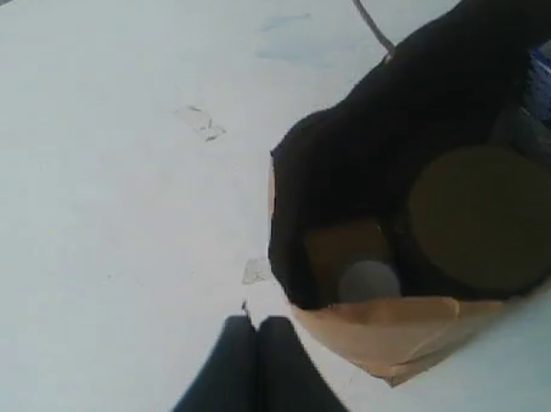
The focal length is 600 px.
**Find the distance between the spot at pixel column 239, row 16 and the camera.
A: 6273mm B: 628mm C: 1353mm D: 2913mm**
B

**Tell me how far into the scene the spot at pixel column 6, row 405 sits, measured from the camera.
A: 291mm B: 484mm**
B

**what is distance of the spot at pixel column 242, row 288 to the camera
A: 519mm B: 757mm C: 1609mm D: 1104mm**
A

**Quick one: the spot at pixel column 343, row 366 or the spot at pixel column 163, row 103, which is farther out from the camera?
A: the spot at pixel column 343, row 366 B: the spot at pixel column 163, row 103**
B

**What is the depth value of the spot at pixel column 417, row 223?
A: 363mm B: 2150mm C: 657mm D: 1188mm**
A

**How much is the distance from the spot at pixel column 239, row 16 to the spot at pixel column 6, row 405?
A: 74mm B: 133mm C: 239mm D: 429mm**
D

